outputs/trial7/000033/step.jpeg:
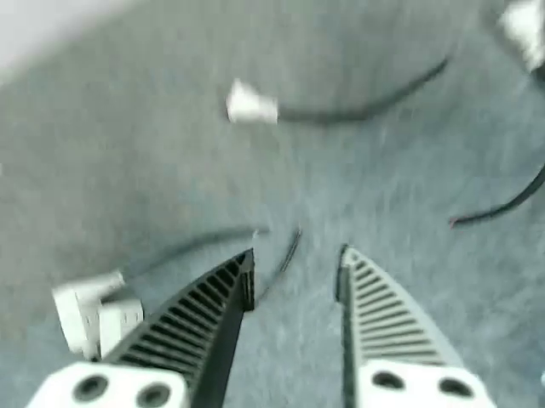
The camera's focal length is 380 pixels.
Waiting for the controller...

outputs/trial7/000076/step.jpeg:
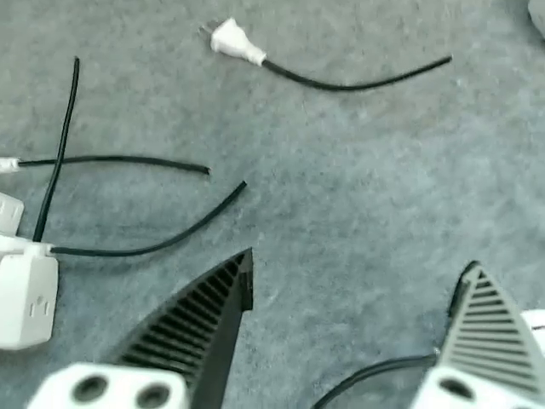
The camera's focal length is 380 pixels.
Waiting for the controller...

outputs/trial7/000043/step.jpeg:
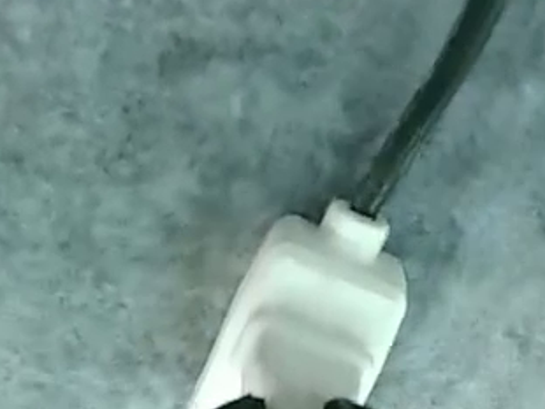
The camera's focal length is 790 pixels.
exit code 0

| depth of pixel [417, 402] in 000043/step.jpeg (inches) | 5 |
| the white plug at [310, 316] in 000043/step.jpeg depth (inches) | 5 |
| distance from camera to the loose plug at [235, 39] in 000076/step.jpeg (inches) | 11 |
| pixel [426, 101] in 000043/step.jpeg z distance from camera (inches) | 5 |
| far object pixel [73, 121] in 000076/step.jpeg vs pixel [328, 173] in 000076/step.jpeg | pixel [73, 121] in 000076/step.jpeg |
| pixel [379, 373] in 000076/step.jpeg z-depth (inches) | 8 |
